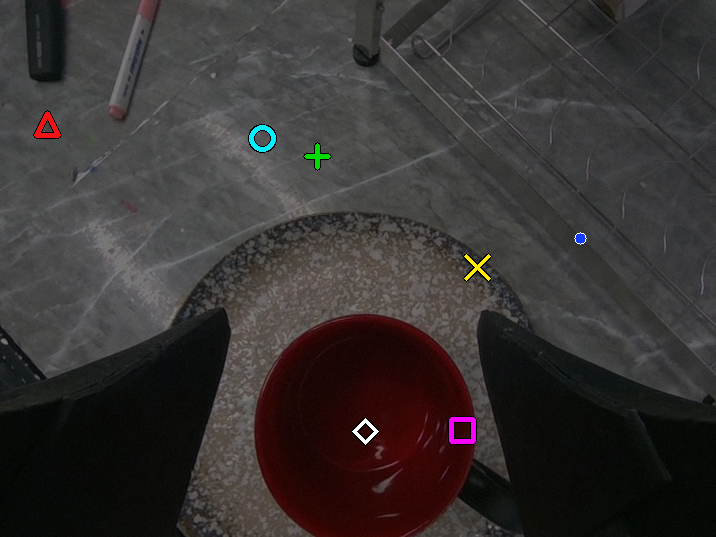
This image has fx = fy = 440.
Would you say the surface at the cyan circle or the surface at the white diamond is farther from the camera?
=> the surface at the cyan circle
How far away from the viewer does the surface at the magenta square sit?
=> 8.4 in
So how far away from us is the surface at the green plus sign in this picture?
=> 14.1 in
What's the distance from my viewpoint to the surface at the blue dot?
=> 12.1 in
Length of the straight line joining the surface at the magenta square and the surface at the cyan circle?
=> 10.6 in
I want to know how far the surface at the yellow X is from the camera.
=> 12.6 in
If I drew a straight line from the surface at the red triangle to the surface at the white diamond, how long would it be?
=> 14.0 in
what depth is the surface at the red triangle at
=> 14.2 in
